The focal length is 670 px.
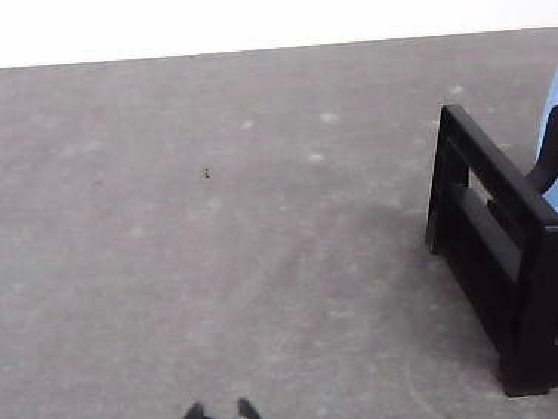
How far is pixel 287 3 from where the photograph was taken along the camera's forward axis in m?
0.694

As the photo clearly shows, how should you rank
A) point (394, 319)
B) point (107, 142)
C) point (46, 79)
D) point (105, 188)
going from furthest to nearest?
point (46, 79) > point (107, 142) > point (105, 188) > point (394, 319)

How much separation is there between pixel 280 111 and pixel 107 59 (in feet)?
0.807

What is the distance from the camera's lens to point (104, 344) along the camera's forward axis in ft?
1.029

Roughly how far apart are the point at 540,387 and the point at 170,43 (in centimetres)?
53.8

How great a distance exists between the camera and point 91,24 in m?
0.691

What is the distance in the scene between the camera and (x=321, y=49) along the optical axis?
2.290ft

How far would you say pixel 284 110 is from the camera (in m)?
0.565

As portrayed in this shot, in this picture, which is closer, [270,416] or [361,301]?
[270,416]

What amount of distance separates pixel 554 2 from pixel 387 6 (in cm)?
16.3

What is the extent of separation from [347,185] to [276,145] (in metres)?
0.082

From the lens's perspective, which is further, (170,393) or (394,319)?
(394,319)

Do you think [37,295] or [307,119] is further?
[307,119]

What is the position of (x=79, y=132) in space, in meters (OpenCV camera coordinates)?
(-0.164, -0.063, 0.546)

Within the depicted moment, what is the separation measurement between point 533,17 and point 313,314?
513 millimetres

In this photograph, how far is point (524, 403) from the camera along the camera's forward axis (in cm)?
27.4

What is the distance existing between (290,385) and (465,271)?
108 mm

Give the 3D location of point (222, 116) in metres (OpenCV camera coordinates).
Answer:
(-0.047, -0.077, 0.559)

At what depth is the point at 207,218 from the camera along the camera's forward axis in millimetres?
415

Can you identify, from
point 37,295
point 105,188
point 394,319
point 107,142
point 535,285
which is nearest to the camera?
point 535,285

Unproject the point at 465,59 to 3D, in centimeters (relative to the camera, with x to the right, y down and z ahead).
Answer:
(16.8, -13.5, 64.3)

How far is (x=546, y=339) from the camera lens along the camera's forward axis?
266 millimetres

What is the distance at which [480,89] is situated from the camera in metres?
0.576
